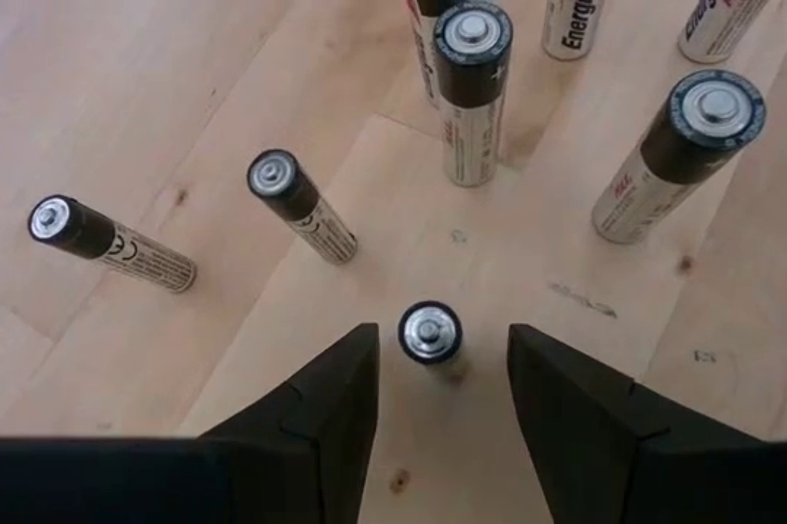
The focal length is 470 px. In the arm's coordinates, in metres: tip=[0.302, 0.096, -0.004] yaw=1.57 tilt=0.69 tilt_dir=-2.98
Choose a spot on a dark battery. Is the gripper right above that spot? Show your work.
Dark battery: at (280, 184)
Spot straight below the gripper: (449, 348)
Error right in the image ≈ -0.028 m
Error up in the image ≈ 0.026 m
Image right, in the arm's axes = (cos(yaw), sin(yaw)) = (cos(1.57), sin(1.57)) = (0.001, 1.000)
Image up, in the arm's axes = (-sin(yaw), cos(yaw)) = (-1.000, 0.001)
Move = error right * image right + error up * image up = -0.028 * (0.001, 1.000) + 0.026 * (-1.000, 0.001) = (-0.026, -0.028) m
New position = tip + move = (0.302, 0.096) + (-0.026, -0.028) = (0.276, 0.068) m
Length of the move = sqrt((-0.026)^2 + (-0.028)^2) = 0.038 m
Lined up (within 0.02 m)? 0.038 >= 0.02, so no
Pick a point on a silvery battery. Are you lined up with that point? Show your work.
Silvery battery: at (475, 26)
Spot straight below the gripper: (449, 348)
Error right in the image ≈ 0.009 m
Error up in the image ≈ 0.050 m
Image right, in the arm's axes = (cos(yaw), sin(yaw)) = (cos(1.57), sin(1.57)) = (0.001, 1.000)
Image up, in the arm's axes = (-sin(yaw), cos(yaw)) = (-1.000, 0.001)
Move = error right * image right + error up * image up = 0.009 * (0.001, 1.000) + 0.050 * (-1.000, 0.001) = (-0.050, 0.009) m
New position = tip + move = (0.302, 0.096) + (-0.050, 0.009) = (0.252, 0.105) m
Length of the move = sqrt((-0.050)^2 + 0.009^2) = 0.051 m
Lined up (within 0.02 m)? 0.051 >= 0.02, so no
